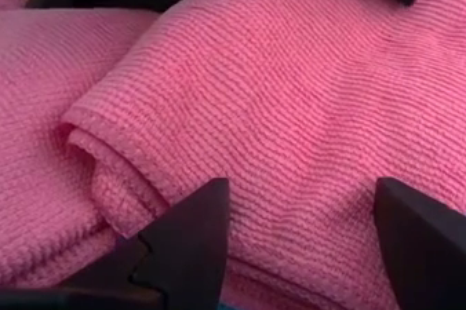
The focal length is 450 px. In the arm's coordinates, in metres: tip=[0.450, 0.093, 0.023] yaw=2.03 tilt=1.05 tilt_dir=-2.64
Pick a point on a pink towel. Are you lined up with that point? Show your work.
Pink towel: pixel (284, 104)
Where the gripper would land if it went straight down: (309, 195)
Error right in the image ~ -0.006 m
Error up in the image ~ 0.022 m
Image right, in the arm's axes = (cos(yaw), sin(yaw)) = (cos(2.03), sin(2.03)) = (-0.443, 0.896)
Image up, in the arm's axes = (-sin(yaw), cos(yaw)) = (-0.896, -0.443)
Move = error right * image right + error up * image up = -0.006 * (-0.443, 0.896) + 0.022 * (-0.896, -0.443) = (-0.017, -0.015) m
Goal = tip + move = (0.450, 0.093) + (-0.017, -0.015) = (0.433, 0.078) m
Distance to move = sqrt((-0.017)**2 + (-0.015)**2) = 0.023 m
Lined up (within 0.02 m)? 0.023 >= 0.02, so no
